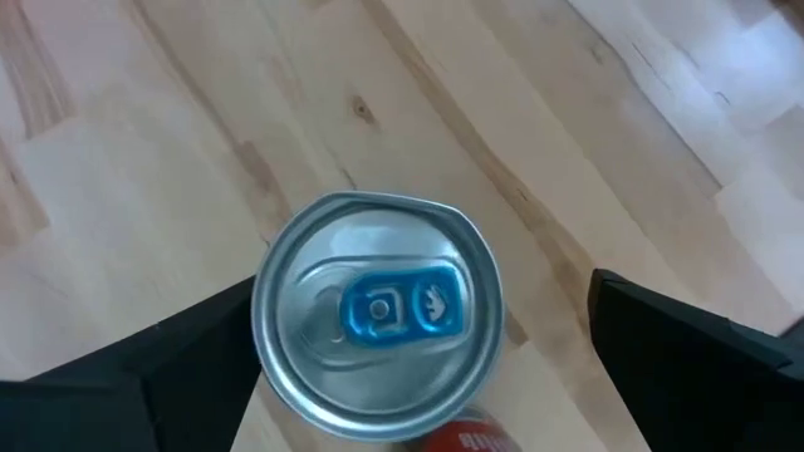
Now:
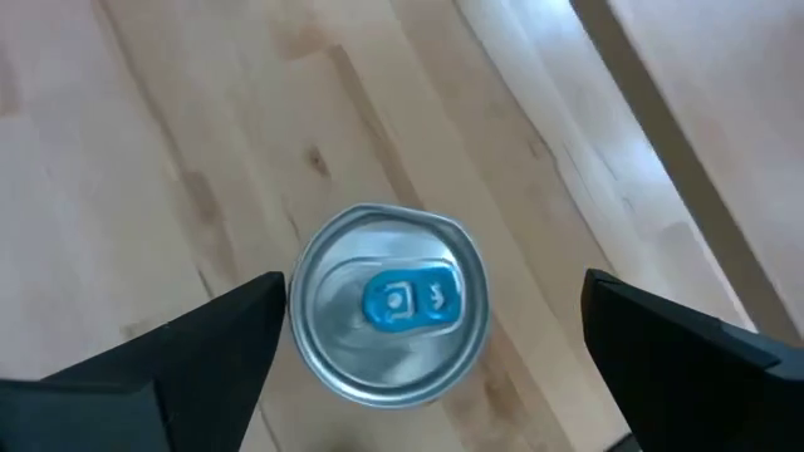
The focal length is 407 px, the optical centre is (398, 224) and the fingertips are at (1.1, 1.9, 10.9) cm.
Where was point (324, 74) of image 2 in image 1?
[354, 17]
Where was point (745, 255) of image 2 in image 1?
out of view
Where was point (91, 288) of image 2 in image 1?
[166, 268]
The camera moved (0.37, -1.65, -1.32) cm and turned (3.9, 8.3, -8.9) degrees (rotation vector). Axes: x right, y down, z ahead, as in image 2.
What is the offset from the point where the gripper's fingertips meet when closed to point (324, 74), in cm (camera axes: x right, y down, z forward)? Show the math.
Match in image 1: (354, 17)
Lens distortion: small
With the camera's turn undone = (354, 17) rotated by (-3.9, -8.3, 8.9) degrees = (326, 38)
Parallax in y = 38 - 74 = -36 px
Pixels from centre = 38 - 224 = -186 px
Depth = (focal length * move down - pixels from centre * move ahead) / parallax = (407 * (-1.65) - (-186) * (-1.32)) / (-36) = (-671.55 - 245.52) / (-36) = -917.07 / (-36) = 25.5 cm
Right of the camera = (x - centre x) * depth / focal length = (324 - 398) * 25.5 / 407 = -4.6 cm
Down from the camera = (y - centre y) * depth / focal length = (74 - 224) * 25.5 / 407 = -9.4 cm
From the fingertips = (right, down, depth) - fingertips = (-4.6, -9.4, 25.5) - (1.1, 1.9, 10.9) = (-5.7, -11.3, 14.6) cm
Would the fingertips close on that exact spot? no
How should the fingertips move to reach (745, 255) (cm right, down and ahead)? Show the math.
Match in image 1: out of view, so can't triangulate
Estimated depth ~ 11.7 cm
Right of the camera = (x - centre x) * depth / focal length = (745 - 398) * 11.7 / 407 = 10.0 cm
Down from the camera = (y - centre y) * depth / focal length = (255 - 224) * 11.7 / 407 = 0.9 cm
From the fingertips = (right, down, depth) - fingertips = (10.0, 0.9, 11.7) - (1.1, 1.9, 10.9) = (8.9, -1.0, 0.8) cm
Would the fingertips close on that exact spot? no
